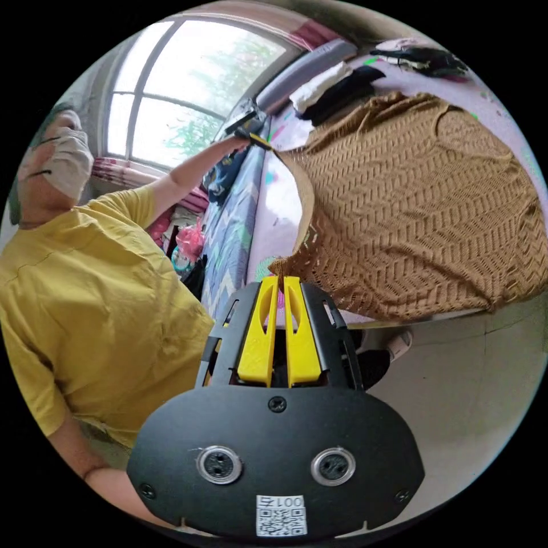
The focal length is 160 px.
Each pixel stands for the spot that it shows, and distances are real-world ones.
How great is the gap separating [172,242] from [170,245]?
4.3 cm

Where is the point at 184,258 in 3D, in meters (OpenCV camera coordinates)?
(-1.020, -0.224, 1.620)

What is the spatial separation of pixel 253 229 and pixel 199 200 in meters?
2.17

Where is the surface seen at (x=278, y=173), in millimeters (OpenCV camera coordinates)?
(13, -520, 696)

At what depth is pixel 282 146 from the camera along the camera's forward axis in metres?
0.73

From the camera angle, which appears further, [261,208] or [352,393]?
[261,208]

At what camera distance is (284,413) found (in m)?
0.04

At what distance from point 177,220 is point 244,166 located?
2008 mm

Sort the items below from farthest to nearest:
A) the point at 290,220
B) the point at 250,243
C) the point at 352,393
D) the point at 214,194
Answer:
the point at 214,194, the point at 250,243, the point at 290,220, the point at 352,393

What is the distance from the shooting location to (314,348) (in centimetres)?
7.0

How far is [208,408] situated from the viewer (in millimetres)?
41

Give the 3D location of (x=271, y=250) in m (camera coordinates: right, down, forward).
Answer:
(-0.016, -0.107, 0.595)

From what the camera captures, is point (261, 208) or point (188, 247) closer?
point (261, 208)

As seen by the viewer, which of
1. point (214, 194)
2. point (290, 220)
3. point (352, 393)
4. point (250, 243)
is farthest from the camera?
point (214, 194)

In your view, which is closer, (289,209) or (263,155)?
(289,209)

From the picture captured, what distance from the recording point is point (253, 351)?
2.68 inches

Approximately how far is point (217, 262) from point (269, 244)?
1.477 feet

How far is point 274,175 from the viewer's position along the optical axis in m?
0.72

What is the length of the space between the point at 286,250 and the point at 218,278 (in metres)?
0.46

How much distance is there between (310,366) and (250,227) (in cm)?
75.0

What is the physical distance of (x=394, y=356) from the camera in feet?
2.27

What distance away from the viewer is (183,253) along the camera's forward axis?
1.51 meters

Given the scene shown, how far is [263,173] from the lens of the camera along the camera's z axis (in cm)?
83.6
